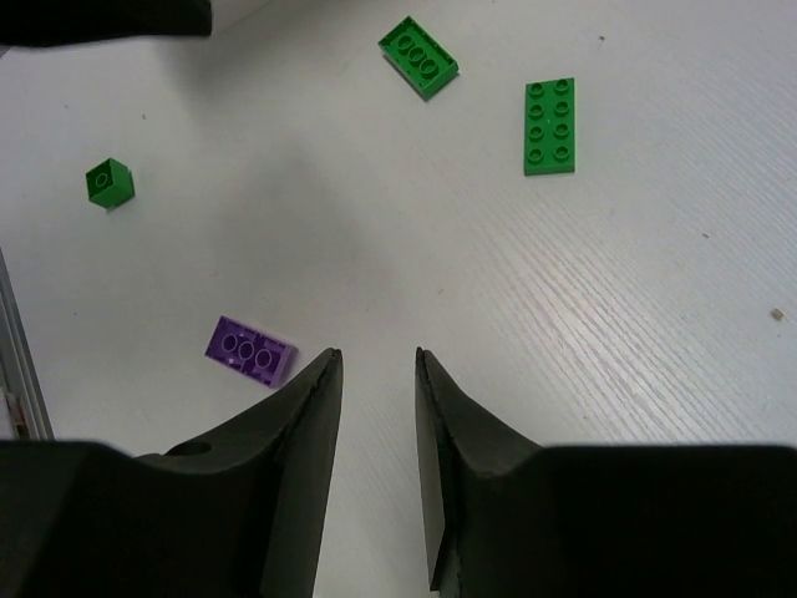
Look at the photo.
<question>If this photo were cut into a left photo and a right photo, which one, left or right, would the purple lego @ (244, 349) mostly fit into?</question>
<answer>left</answer>
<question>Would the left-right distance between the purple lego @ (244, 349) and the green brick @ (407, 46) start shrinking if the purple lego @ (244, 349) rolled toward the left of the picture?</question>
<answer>no</answer>
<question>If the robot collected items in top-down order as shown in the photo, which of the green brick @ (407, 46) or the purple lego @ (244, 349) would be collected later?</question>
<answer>the purple lego</answer>
